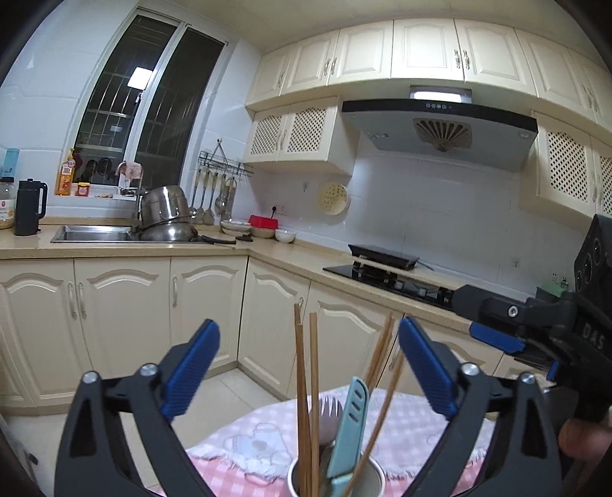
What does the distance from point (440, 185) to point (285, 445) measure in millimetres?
1357

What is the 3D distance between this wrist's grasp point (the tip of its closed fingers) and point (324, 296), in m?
0.81

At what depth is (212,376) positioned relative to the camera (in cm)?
117.4

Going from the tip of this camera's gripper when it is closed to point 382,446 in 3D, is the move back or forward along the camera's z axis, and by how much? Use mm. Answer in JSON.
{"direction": "forward", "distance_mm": 114}

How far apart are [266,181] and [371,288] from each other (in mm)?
1378

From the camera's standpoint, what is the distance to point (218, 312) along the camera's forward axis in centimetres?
111.7

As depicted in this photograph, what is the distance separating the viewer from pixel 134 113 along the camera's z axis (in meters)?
0.95

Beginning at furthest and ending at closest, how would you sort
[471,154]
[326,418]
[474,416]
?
[471,154], [326,418], [474,416]

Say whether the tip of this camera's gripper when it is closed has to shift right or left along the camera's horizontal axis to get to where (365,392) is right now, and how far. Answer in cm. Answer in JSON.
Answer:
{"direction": "right", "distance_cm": 4.8}

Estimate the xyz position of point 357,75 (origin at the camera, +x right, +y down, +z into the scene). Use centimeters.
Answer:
(25.7, -94.0, 94.2)

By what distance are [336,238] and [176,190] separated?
1.02 meters

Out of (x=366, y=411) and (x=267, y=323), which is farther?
(x=267, y=323)

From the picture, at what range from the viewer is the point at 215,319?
1.11 meters

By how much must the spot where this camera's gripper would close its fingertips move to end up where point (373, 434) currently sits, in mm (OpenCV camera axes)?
(56, 118, 22)

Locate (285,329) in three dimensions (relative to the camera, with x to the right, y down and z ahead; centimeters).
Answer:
(-10.5, 34.5, 106.0)

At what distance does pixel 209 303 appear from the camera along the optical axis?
1060 mm

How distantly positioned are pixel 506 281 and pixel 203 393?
1.74 meters

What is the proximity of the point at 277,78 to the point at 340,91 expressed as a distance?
525 millimetres

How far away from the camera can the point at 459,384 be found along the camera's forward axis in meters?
0.06

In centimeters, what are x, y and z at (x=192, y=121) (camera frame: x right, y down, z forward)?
(-80.6, -93.5, 129.8)

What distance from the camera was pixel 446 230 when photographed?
1.14m

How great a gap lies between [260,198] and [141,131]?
1091mm

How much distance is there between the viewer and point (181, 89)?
112.6 cm

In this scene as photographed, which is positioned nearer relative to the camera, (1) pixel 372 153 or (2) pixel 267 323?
(2) pixel 267 323

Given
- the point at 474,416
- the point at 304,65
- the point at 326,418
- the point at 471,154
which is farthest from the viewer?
the point at 304,65

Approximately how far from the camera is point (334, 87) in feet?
3.49

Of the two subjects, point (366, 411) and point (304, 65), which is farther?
point (304, 65)
